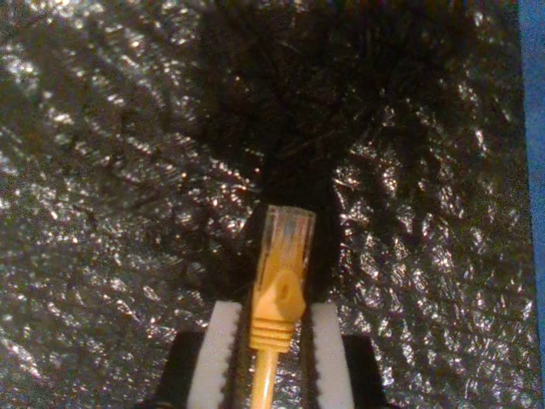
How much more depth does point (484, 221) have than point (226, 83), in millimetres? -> 28 mm.
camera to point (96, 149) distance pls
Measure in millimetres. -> 124 mm.
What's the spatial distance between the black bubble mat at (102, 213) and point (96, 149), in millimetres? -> 18 mm.
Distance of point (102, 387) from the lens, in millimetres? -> 161 mm.
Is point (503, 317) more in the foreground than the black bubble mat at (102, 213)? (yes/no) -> No.
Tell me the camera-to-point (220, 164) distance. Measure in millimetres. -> 130 mm.
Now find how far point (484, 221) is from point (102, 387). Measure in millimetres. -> 125 mm.
